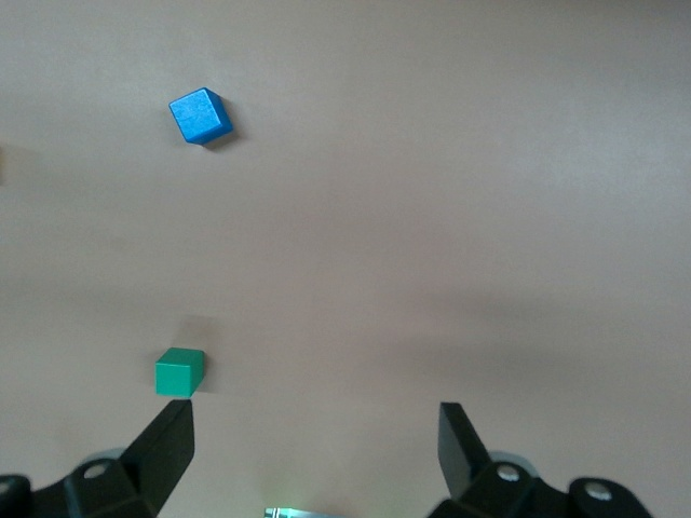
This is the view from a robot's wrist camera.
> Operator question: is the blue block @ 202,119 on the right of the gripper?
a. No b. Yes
a.
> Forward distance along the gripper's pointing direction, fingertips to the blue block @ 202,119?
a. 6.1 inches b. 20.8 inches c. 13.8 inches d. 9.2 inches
c.
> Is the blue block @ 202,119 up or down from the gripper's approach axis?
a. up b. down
a.
